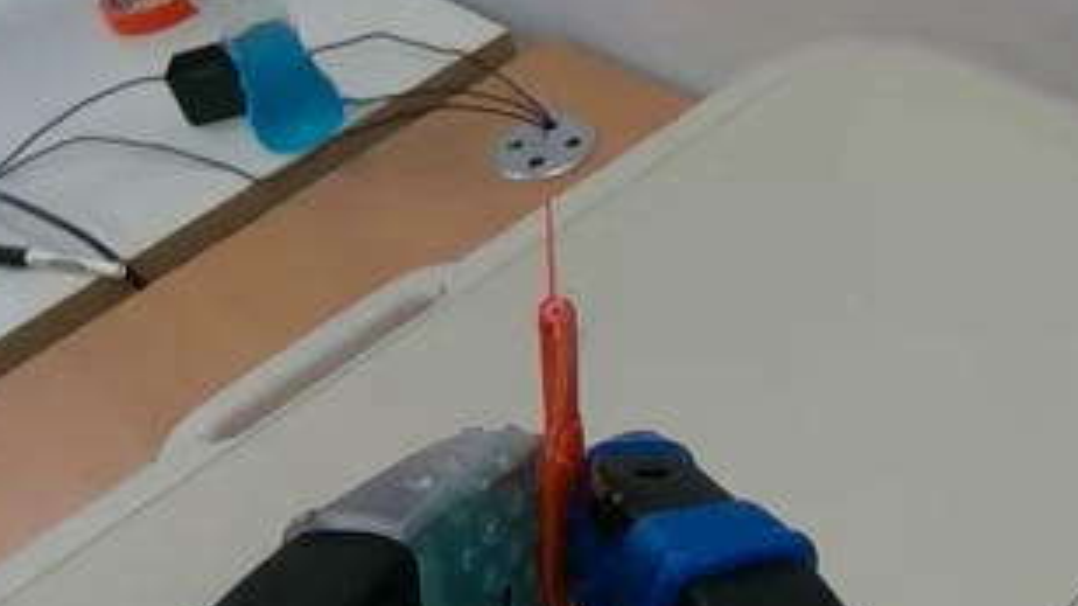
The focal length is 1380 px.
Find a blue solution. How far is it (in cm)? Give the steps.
Position in the image: (295, 103)
Endpoints: (253, 28), (313, 147)
Span in the image = √((313 − 253)² + (147 − 28)²) = 133 px
Real span ≈ 9.1 cm
Depth = focal length × real span ÷ span in the image = 1380 × 9.1 ÷ 133 = 94.4 cm
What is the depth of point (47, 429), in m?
0.851
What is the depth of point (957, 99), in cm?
53.0
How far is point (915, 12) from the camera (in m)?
0.749
